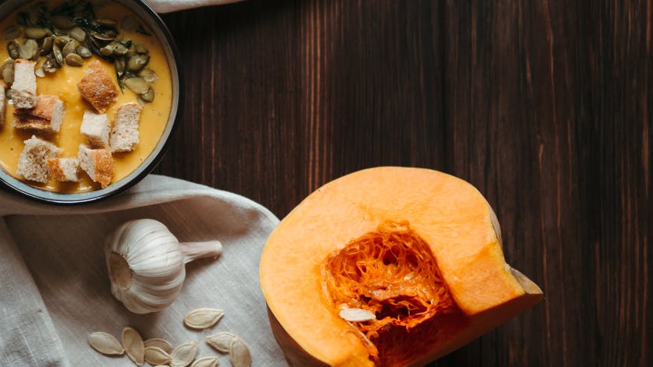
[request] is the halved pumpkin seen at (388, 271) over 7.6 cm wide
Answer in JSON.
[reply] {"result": true}
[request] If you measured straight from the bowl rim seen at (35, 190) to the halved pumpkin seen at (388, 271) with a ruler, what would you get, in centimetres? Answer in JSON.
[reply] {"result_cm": 22.0}
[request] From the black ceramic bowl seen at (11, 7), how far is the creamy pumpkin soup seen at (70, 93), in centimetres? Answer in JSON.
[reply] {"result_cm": 6.5}
